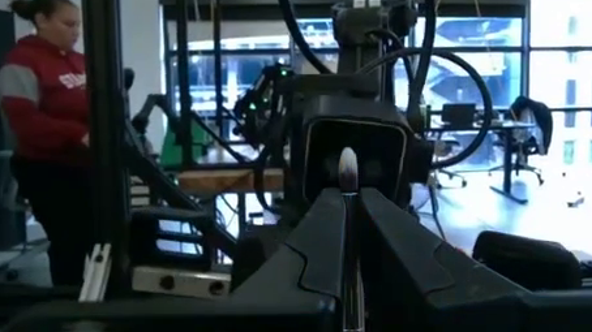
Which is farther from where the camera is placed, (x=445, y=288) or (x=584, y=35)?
(x=584, y=35)

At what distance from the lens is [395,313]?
0.245 ft

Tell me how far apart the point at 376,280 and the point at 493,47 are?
16.209 feet

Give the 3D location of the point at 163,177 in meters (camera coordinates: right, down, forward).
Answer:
(-0.167, 0.014, 0.548)

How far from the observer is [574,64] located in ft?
14.11

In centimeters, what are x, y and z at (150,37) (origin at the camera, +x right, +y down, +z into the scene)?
(-125.6, -112.1, 366.6)

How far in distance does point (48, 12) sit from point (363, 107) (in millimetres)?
2024

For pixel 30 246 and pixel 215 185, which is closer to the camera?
pixel 215 185

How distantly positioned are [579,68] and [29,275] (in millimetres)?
5207

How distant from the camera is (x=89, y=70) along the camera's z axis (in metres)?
0.51

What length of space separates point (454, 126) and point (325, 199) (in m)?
4.41

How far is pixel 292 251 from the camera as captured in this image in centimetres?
7.3

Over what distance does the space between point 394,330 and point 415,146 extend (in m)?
0.12

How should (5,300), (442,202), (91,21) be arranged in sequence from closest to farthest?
(91,21), (5,300), (442,202)

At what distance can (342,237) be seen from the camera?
79 millimetres

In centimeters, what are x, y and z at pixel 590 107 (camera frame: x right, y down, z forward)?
(315.1, -62.4, 432.6)

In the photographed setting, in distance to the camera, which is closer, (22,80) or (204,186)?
(204,186)

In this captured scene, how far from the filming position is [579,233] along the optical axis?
3051 mm

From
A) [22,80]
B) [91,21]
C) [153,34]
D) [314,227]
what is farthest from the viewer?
[153,34]

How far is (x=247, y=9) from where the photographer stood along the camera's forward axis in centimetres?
403.4

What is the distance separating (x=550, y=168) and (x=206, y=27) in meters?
3.82

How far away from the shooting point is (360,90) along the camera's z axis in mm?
243

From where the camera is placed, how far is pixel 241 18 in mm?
4050
